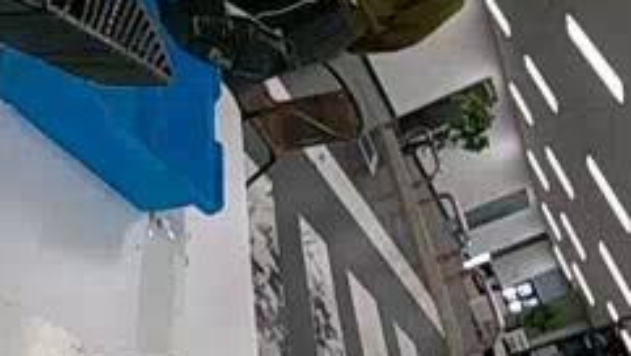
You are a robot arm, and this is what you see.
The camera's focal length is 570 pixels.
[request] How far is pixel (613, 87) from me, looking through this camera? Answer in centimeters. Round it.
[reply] Approx. 521 centimetres
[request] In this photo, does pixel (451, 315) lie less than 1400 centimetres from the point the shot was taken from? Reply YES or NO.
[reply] YES
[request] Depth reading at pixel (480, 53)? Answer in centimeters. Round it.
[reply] Approx. 807 centimetres
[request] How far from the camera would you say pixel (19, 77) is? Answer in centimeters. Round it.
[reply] Approx. 47 centimetres
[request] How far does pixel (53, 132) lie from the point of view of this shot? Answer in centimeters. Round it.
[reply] Approx. 51 centimetres
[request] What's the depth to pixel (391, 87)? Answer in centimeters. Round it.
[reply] Approx. 840 centimetres
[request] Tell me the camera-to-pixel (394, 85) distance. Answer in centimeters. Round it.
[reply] Approx. 840 centimetres
